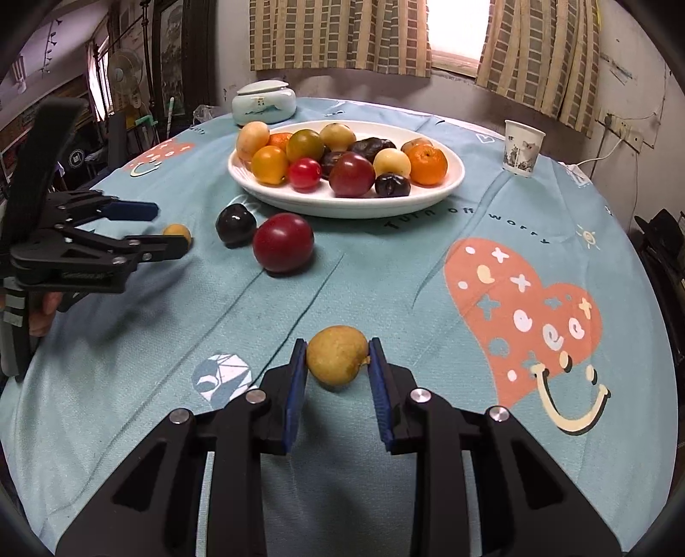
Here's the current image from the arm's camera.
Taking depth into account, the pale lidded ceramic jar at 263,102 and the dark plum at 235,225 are 37 cm apart.
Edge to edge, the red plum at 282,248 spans 4 cm.
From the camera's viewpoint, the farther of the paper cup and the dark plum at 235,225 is the paper cup.
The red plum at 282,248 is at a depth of 16 cm.
